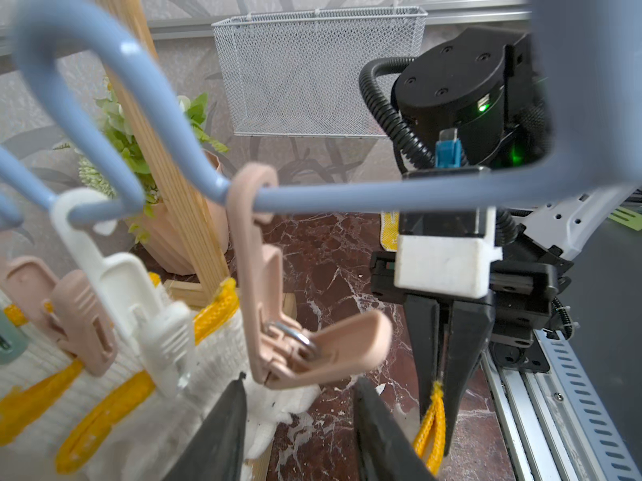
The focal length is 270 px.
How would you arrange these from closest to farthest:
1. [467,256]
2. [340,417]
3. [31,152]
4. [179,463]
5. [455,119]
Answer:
[179,463] → [467,256] → [455,119] → [340,417] → [31,152]

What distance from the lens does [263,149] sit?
69.4 cm

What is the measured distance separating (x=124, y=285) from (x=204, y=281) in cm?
34.7

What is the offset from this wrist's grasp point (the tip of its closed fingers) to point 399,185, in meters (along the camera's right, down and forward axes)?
(0.022, -0.059, -0.044)

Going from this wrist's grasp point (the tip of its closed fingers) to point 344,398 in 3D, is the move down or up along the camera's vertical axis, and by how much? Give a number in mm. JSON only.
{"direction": "down", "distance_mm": 159}

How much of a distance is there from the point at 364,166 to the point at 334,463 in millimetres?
575

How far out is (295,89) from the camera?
23.13 inches

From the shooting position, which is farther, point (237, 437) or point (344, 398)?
point (344, 398)

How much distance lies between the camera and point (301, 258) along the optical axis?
579 mm

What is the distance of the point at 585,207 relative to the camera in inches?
13.93

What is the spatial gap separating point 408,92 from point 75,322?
20.4 centimetres

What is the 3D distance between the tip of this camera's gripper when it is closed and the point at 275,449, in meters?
0.321

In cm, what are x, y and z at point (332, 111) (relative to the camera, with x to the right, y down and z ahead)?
(2.3, -27.0, 60.4)

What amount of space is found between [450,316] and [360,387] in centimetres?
9.4

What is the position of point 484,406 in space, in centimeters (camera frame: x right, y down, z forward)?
(22.0, 21.0, 38.6)

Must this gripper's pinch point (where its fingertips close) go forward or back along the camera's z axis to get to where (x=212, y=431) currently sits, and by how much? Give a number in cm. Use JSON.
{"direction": "back", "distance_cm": 2.6}

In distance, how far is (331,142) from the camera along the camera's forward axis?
666 mm

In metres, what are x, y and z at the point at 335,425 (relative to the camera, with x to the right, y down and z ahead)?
(0.018, 0.230, 0.363)

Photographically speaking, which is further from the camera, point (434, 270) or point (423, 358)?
point (423, 358)

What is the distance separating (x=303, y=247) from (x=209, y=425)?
1.749 ft

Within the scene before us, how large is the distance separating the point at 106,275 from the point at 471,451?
0.438 m

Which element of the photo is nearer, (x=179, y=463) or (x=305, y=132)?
(x=179, y=463)

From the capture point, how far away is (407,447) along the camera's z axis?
6.8cm

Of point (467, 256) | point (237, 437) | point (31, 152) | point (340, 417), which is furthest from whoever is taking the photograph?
point (31, 152)

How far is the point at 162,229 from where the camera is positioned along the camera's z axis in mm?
432

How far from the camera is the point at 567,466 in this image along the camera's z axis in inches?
13.48

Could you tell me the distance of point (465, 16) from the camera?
478mm
